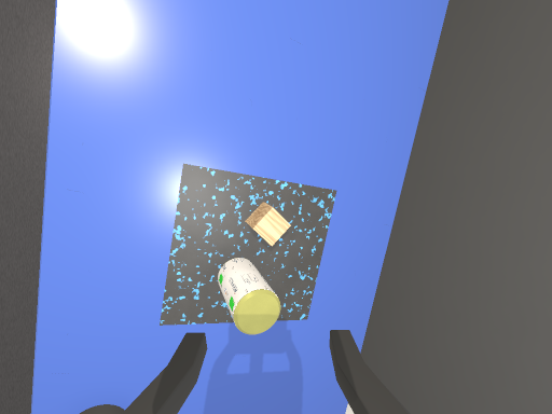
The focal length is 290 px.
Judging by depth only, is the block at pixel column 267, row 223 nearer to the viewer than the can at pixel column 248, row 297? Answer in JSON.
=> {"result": false}
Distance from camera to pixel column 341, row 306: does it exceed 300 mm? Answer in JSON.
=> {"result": true}
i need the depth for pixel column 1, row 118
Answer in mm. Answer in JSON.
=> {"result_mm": 1043}
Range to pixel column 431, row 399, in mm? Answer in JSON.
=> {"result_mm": 678}
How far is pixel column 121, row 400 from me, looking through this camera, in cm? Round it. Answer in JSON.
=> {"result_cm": 46}
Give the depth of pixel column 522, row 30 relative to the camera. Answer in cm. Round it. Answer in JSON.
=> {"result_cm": 59}
